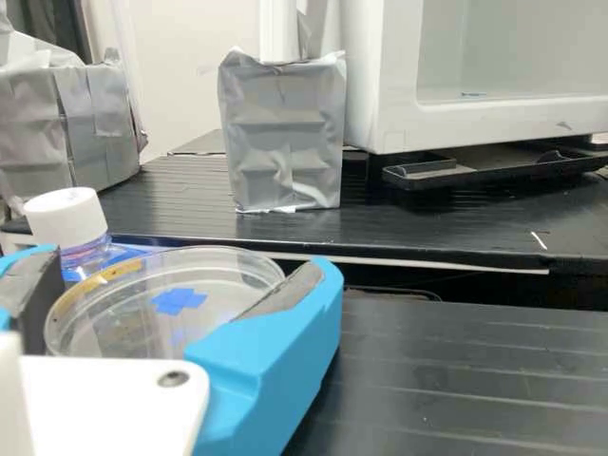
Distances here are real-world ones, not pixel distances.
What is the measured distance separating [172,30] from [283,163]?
3.662ft

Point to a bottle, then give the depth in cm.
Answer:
(90, 256), 25.7 cm

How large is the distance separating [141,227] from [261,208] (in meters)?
0.096

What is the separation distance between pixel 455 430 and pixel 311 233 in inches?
7.29

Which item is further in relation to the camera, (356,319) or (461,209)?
(461,209)

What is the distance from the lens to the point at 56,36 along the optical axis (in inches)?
50.37

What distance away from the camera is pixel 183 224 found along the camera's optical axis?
0.328m

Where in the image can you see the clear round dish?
(152, 332)

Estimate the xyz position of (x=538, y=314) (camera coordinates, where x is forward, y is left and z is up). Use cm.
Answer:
(18.8, -10.3, -3.9)

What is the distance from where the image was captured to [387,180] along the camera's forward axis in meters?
0.332

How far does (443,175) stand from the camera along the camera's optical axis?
31.6 centimetres

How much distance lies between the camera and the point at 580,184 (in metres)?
0.383

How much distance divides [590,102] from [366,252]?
306 mm

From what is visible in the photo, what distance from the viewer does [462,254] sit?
10.35 inches

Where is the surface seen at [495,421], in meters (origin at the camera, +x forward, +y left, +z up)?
(0.134, -0.060, -0.062)

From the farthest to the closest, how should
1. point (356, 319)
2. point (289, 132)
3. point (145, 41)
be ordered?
point (145, 41) > point (289, 132) > point (356, 319)

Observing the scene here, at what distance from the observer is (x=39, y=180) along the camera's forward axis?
1.256ft

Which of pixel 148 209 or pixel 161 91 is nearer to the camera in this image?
pixel 148 209

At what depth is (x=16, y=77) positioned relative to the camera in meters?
0.350
